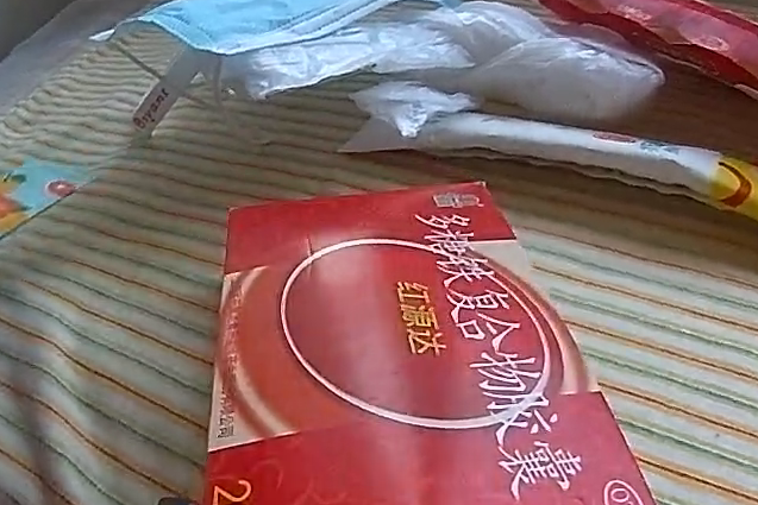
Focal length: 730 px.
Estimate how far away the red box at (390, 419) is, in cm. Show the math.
Physical span ≈ 7.6 cm
Edge pixels: (212, 404), (624, 439)
Span in the image = √((624 - 212)² + (439 - 404)²) = 413 px
Depth = focal length · physical span / span in the image = 730 · 7.6 / 413 = 13.4 cm
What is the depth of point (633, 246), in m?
0.20
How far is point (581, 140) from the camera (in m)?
0.21
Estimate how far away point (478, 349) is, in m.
0.14
